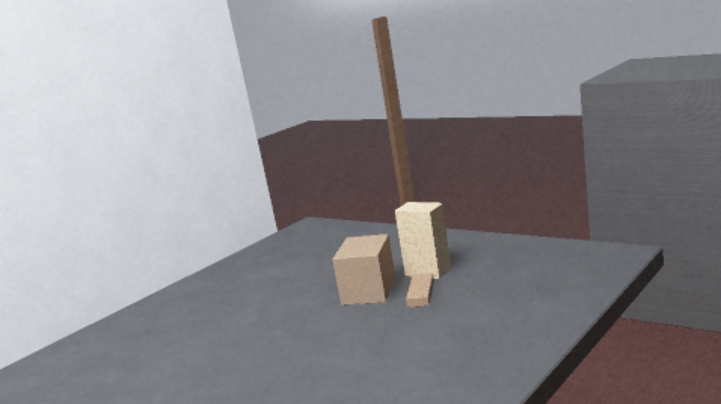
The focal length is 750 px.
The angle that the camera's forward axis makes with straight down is 74 deg.
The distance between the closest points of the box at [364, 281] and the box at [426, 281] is 3cm.
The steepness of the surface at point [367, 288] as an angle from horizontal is 90 deg.
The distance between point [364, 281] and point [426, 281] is 8cm.
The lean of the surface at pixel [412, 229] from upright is 0 deg.
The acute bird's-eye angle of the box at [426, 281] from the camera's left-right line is 80 deg.
